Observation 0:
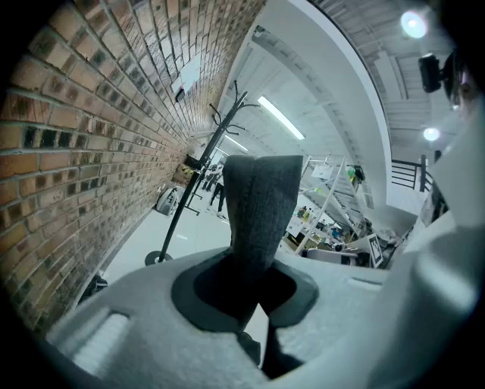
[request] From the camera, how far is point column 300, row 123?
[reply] 2.14 meters.
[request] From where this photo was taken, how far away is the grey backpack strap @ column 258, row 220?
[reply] 0.07 meters.
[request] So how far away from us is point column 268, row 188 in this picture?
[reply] 0.07 meters.
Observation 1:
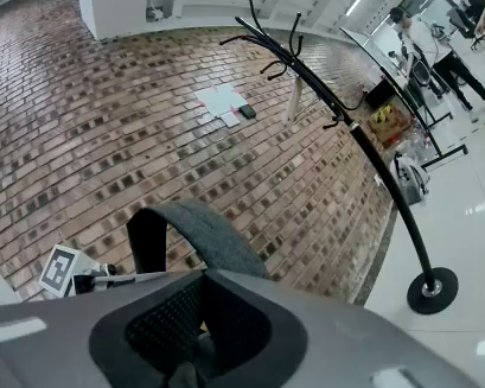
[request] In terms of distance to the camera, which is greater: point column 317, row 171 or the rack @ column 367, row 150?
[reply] Point column 317, row 171.
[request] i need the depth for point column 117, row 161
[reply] 0.64 meters.
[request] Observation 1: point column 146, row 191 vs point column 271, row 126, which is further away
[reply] Point column 271, row 126.
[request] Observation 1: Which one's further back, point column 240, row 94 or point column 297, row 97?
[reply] Point column 240, row 94.
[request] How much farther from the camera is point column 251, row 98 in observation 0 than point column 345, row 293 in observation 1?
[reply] 1.24 meters.
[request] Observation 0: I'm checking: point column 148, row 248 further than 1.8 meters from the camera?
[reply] No.
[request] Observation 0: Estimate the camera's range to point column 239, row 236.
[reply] 0.08 meters.
